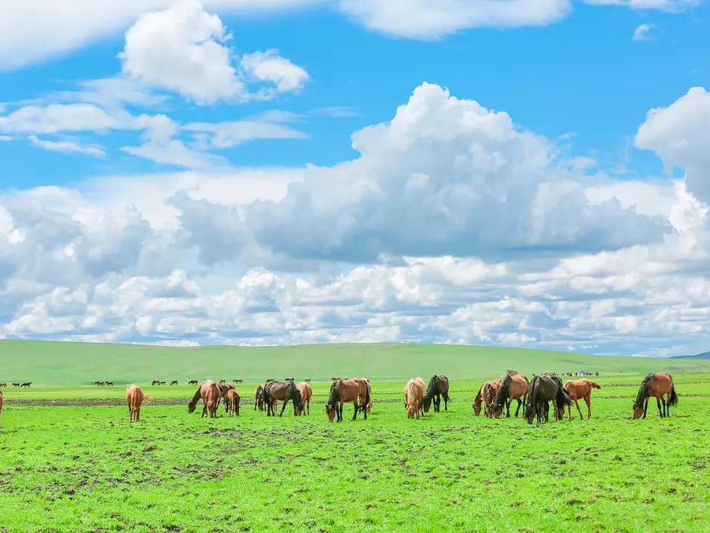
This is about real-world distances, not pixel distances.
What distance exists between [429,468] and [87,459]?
12400 millimetres

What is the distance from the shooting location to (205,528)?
1592 centimetres

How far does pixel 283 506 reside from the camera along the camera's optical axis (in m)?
17.6

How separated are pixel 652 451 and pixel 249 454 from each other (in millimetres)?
13870

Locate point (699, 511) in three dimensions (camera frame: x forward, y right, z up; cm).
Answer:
(1489, 710, -504)

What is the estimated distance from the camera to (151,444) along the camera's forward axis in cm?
2891

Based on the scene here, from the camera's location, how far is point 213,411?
45.4m

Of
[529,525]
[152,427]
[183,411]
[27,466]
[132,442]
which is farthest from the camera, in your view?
[183,411]

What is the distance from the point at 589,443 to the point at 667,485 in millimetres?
7875

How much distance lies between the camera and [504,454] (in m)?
23.9

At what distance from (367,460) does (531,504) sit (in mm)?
8186

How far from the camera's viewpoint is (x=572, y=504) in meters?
16.2

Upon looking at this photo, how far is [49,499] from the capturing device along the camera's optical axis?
62.1 ft

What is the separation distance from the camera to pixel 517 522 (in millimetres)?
15196

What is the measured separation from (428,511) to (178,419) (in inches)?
1199

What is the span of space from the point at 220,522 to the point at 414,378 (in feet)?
87.5

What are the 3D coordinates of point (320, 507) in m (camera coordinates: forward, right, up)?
(17.39, -0.83, -5.86)

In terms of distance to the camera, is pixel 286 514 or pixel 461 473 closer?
pixel 286 514

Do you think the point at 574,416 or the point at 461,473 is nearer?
the point at 461,473

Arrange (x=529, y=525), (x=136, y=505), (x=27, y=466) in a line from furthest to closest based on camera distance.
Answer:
(x=27, y=466) → (x=136, y=505) → (x=529, y=525)

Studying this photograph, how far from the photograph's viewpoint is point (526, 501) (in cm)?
1685

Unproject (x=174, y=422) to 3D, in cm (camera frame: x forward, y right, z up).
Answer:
(4072, -1033, -895)

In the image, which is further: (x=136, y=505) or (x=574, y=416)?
(x=574, y=416)
